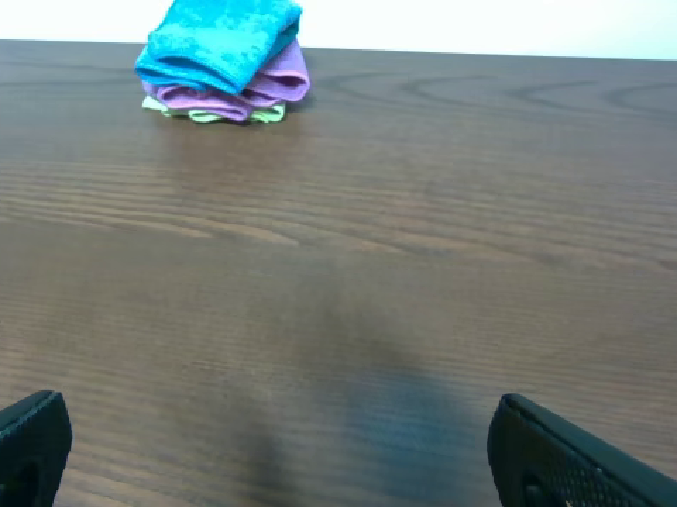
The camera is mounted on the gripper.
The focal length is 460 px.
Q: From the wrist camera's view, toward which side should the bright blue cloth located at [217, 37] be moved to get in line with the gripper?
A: right
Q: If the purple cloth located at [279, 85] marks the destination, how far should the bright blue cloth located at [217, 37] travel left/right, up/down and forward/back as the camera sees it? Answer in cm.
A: right: 5.3 cm, down: 2.8 cm and forward: 3.6 cm
